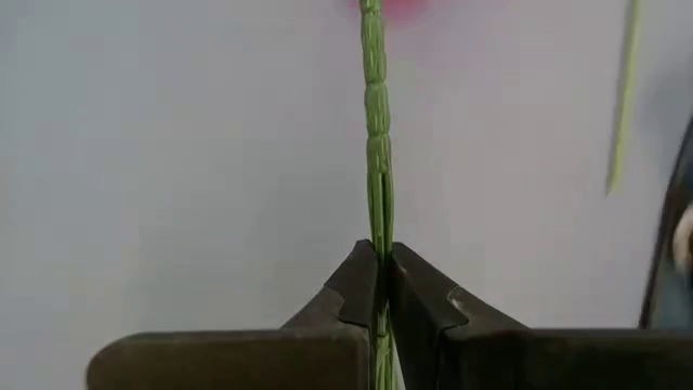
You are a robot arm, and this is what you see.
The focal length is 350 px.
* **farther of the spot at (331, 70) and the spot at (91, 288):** The spot at (331, 70).
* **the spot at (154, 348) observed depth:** 35 mm.
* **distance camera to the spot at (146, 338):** 35 mm.
